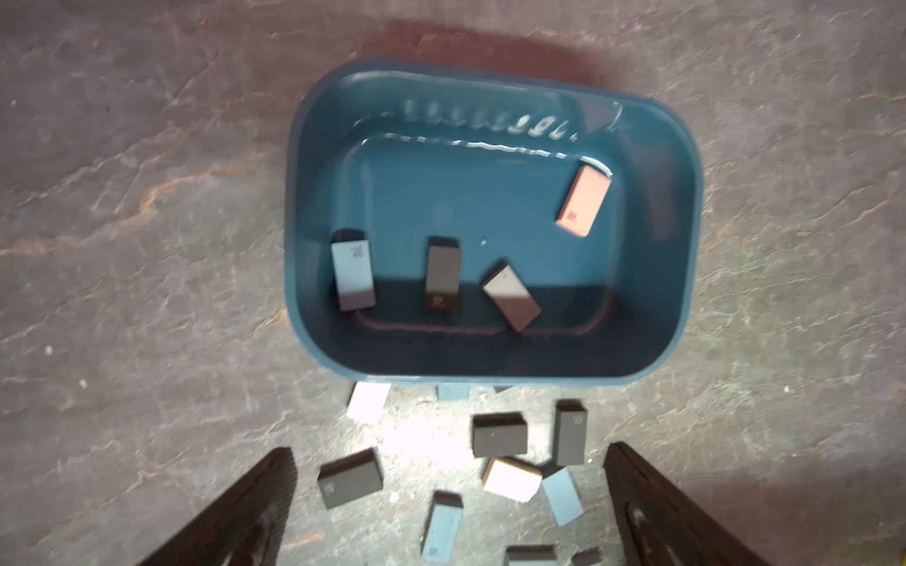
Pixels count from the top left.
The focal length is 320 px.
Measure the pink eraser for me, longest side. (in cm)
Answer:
4.9
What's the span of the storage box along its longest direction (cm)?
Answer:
24.3
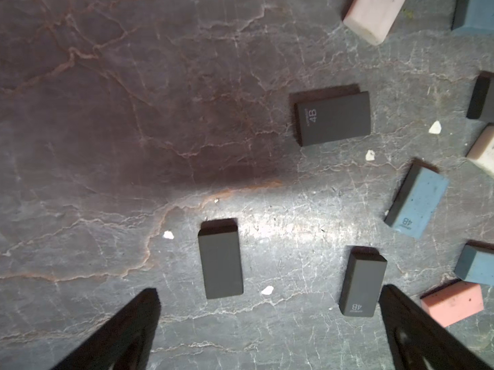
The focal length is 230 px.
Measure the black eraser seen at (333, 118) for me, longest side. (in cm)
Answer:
4.6
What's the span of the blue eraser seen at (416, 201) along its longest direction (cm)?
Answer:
4.5
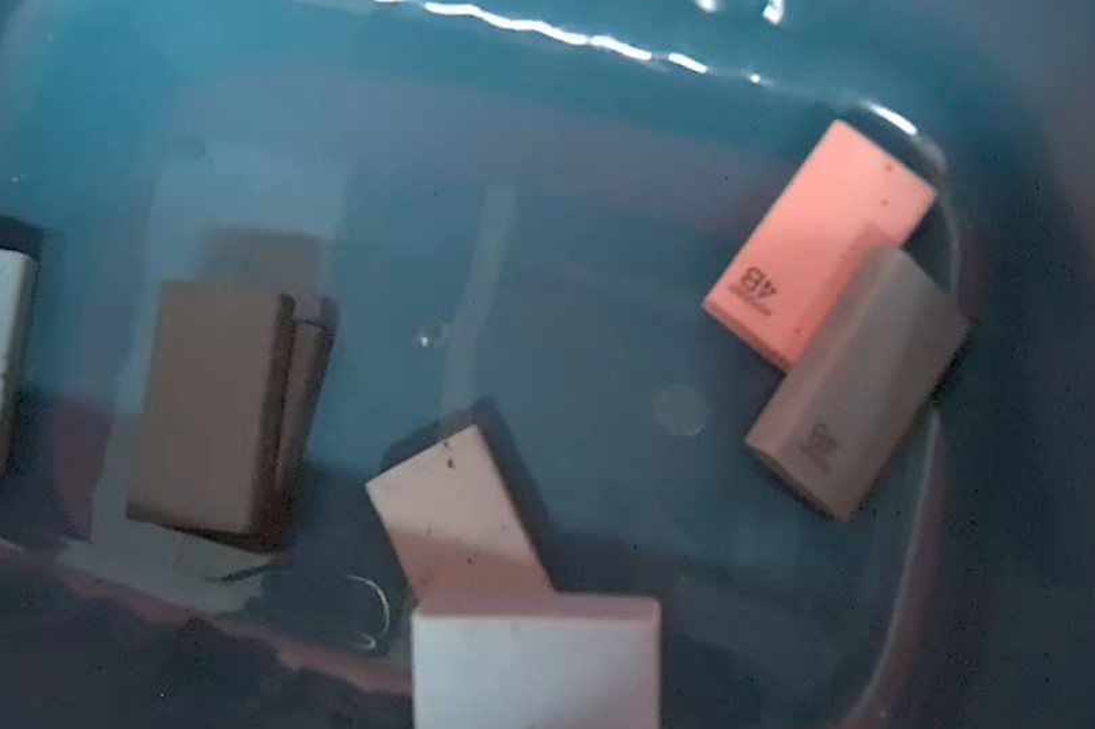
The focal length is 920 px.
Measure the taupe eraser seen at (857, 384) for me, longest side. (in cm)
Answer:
4.6
